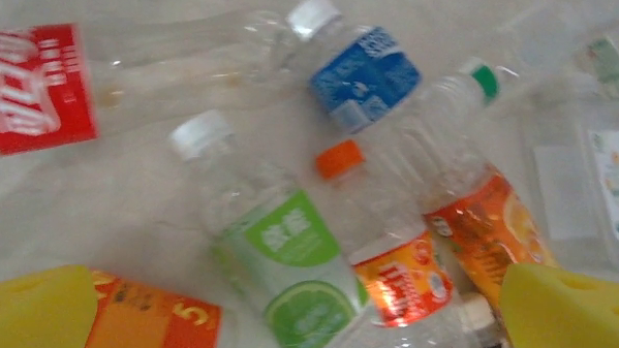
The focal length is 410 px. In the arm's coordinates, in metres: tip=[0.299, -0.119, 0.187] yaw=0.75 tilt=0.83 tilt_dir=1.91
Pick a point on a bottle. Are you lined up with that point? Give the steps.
Bottle: at (48, 83)
Where the gripper would land, going straight down: (183, 267)
Offset right in the picture ≈ -0.075 m
Offset up in the picture ≈ 0.082 m
Picture right, in the arm's axes = (cos(yaw), sin(yaw)) = (cos(0.75), sin(0.75)) = (0.732, 0.682)
Picture up, in the arm's axes = (-sin(yaw), cos(yaw)) = (-0.682, 0.732)
Move = offset right × picture right + offset up × picture up = -0.075 × (0.732, 0.682) + 0.082 × (-0.682, 0.732) = (-0.111, 0.009) m
New position = tip + move = (0.299, -0.119) + (-0.111, 0.009) = (0.188, -0.110) m
Length of the move = √((-0.111)² + 0.009²) = 0.111 m
Lined up (within 0.02 m)? 0.111 ≥ 0.02, so no
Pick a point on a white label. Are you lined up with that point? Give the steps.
White label: at (611, 145)
Where the gripper would land, going straight down: (183, 267)
Offset right in the picture ≈ 0.325 m
Offset up in the picture ≈ 0.089 m
Picture right, in the arm's axes = (cos(yaw), sin(yaw)) = (cos(0.75), sin(0.75)) = (0.732, 0.682)
Picture up, in the arm's axes = (-sin(yaw), cos(yaw)) = (-0.682, 0.732)
Move = offset right × picture right + offset up × picture up = 0.325 × (0.732, 0.682) + 0.089 × (-0.682, 0.732) = (0.177, 0.287) m
New position = tip + move = (0.299, -0.119) + (0.177, 0.287) = (0.476, 0.168) m
Length of the move = √(0.177² + 0.287²) = 0.337 m
Lined up (within 0.02 m)? 0.337 ≥ 0.02, so no
